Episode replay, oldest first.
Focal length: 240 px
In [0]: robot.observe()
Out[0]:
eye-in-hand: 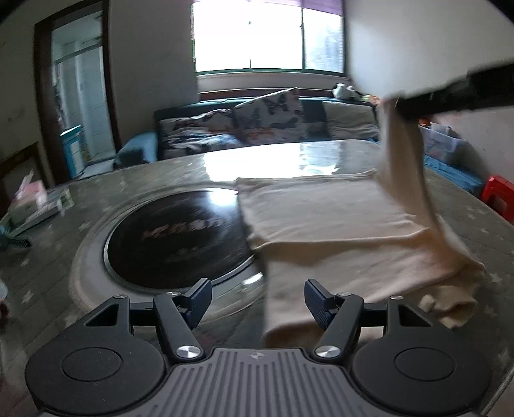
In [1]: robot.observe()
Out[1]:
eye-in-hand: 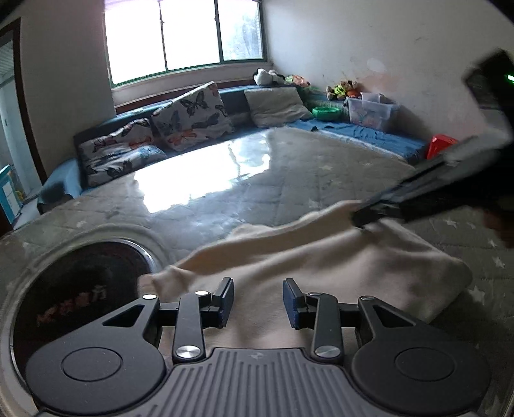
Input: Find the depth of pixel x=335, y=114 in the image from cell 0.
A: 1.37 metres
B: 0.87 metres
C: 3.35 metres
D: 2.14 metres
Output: D
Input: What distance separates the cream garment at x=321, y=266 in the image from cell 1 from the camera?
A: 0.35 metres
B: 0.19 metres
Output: B
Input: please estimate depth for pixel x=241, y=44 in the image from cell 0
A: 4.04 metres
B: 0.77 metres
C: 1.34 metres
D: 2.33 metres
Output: D
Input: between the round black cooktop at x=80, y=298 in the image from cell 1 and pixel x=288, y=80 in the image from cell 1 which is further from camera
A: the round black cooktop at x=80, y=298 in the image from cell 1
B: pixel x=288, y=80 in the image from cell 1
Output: B
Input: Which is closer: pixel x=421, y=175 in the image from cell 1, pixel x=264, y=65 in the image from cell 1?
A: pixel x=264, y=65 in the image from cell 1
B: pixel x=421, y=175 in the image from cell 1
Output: B
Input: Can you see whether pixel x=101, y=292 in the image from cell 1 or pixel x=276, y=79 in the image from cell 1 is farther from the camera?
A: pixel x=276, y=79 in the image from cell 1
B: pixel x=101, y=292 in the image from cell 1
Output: A
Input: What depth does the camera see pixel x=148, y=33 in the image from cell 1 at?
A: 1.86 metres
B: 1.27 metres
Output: A
